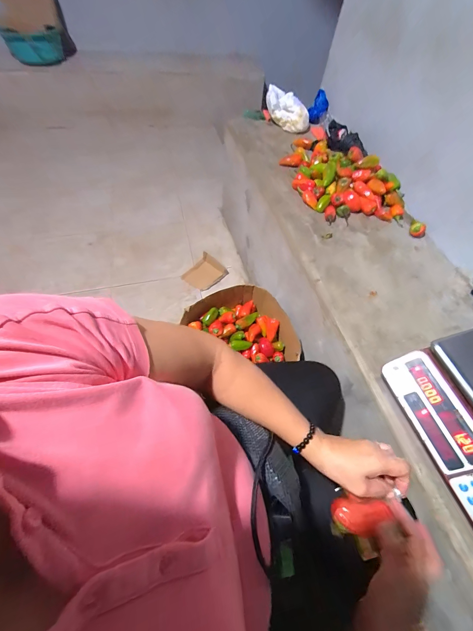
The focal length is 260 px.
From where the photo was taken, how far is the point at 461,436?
46.3 cm

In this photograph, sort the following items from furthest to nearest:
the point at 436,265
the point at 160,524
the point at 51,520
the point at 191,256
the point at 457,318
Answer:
the point at 191,256
the point at 436,265
the point at 457,318
the point at 160,524
the point at 51,520

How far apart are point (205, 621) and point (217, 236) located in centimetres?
140.4

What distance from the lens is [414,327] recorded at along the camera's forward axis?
0.669 m

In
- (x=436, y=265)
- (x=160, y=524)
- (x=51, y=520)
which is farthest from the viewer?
(x=436, y=265)

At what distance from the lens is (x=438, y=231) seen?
81.6 cm

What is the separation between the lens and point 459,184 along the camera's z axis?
0.769 m

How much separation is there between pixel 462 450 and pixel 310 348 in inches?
17.27

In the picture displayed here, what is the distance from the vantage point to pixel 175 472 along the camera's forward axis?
0.639 ft

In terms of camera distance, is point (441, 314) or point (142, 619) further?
point (441, 314)

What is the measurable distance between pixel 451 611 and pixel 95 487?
71.8 cm

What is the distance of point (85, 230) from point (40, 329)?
1460mm

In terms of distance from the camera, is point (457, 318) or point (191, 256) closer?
point (457, 318)

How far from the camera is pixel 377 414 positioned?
55.2 cm

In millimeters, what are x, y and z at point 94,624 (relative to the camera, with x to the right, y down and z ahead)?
(-71, 154, 131)

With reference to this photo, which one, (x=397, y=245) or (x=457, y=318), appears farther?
(x=397, y=245)

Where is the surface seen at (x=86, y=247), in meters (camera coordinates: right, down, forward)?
(-0.783, -0.352, 1.364)

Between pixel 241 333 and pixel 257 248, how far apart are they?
0.421 m

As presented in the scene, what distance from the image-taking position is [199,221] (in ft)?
4.861

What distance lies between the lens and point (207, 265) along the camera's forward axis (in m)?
1.294

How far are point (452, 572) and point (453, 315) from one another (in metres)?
0.539

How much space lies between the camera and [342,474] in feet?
1.104

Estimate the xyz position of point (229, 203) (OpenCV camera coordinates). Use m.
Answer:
(-0.036, -0.578, 1.350)
